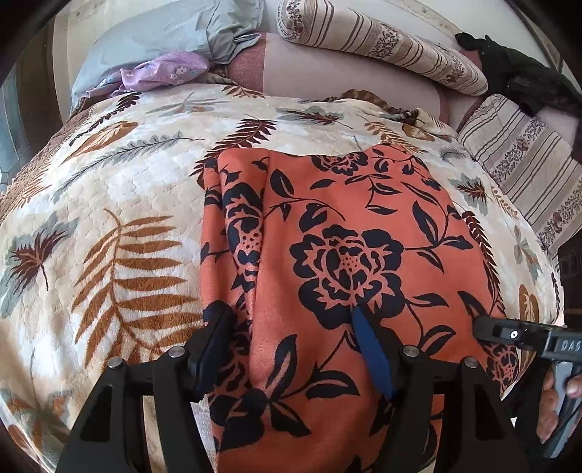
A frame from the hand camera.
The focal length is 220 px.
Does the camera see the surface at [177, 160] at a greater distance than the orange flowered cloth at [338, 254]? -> Yes.
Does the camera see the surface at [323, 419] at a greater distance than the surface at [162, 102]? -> No.
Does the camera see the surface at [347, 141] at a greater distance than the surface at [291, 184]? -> Yes.
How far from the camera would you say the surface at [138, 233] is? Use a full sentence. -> The image puts the surface at [138, 233] at a depth of 16cm.
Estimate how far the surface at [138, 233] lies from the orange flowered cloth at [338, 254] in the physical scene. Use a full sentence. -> The distance separating the orange flowered cloth at [338, 254] and the surface at [138, 233] is roughly 16cm.
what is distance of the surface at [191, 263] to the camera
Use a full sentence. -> By my estimate, the surface at [191, 263] is 15cm from the camera.
